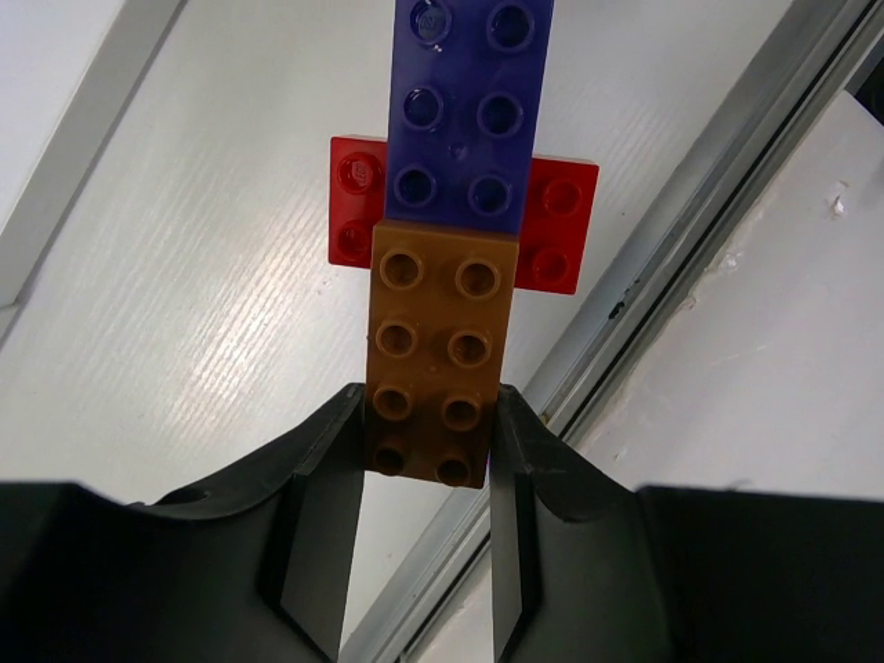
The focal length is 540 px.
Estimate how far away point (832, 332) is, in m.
0.305
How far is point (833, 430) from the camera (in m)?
0.323
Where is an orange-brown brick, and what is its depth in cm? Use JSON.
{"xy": [439, 279], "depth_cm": 11.7}
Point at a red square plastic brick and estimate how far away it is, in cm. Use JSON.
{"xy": [357, 158], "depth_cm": 13.1}
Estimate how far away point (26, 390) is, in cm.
26.3
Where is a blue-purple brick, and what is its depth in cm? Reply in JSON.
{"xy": [467, 55], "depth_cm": 10.9}
